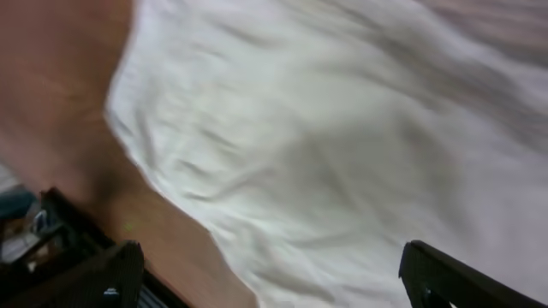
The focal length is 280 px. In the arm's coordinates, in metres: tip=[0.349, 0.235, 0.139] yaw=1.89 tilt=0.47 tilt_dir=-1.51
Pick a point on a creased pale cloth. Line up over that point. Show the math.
Creased pale cloth: pixel (325, 138)
Where the gripper would land: (350, 150)
Error right in the image ≈ -0.019 m
Error up in the image ≈ 0.007 m
Image right, in the arm's axes = (cos(yaw), sin(yaw)) = (cos(1.89), sin(1.89)) = (-0.314, 0.949)
Image up, in the arm's axes = (-sin(yaw), cos(yaw)) = (-0.949, -0.314)
Move = error right × image right + error up × image up = -0.019 × (-0.314, 0.949) + 0.007 × (-0.949, -0.314) = (-0.001, -0.020) m
New position = tip + move = (0.349, 0.235) + (-0.001, -0.020) = (0.348, 0.215) m
Length of the move = √((-0.001)² + (-0.020)²) = 0.02002 m
Lined up to begin with (within 0.02 m)? 0.02002 ≥ 0.02, so no
